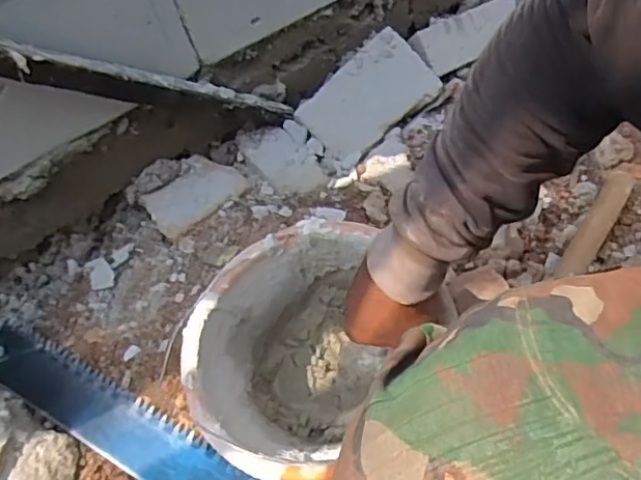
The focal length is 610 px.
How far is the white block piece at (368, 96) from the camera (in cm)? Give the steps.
Endpoints: (320, 143), (417, 53)
Physical size ≈ 20.0 cm
Size in the image = √((417 − 320)² + (143 − 53)²) = 132 px
Distance from the camera = focal length × physical size ÷ size in the image = 610 × 20.0 ÷ 132 = 92.4 cm
